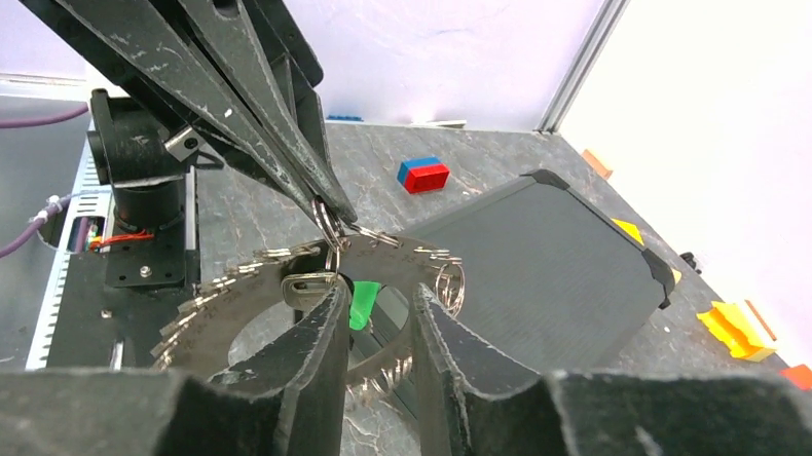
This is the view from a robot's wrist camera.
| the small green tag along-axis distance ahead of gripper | 17 mm. |
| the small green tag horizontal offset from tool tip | 6 mm left. |
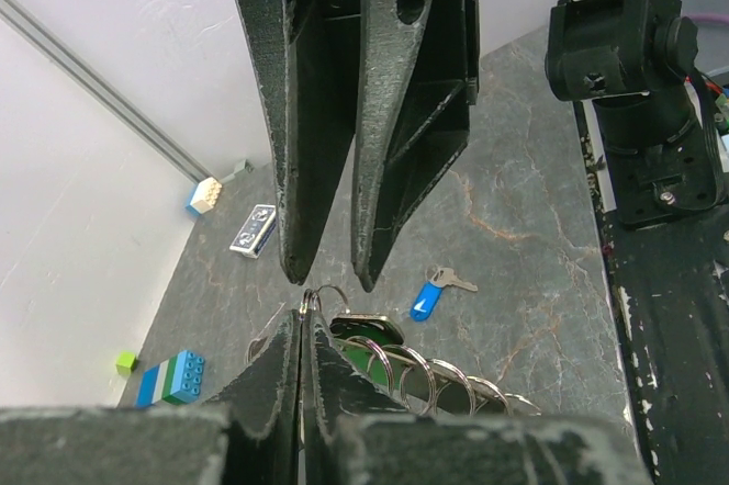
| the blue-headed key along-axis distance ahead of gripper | 209 mm. |
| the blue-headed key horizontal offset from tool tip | 142 mm right. |
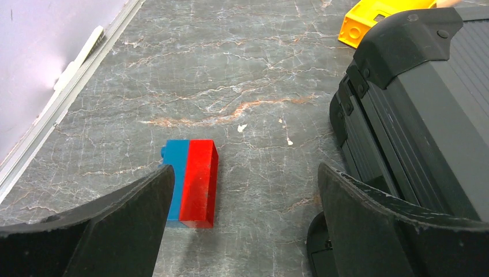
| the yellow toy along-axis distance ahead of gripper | 234 mm. |
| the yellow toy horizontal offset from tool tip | 155 mm right. |
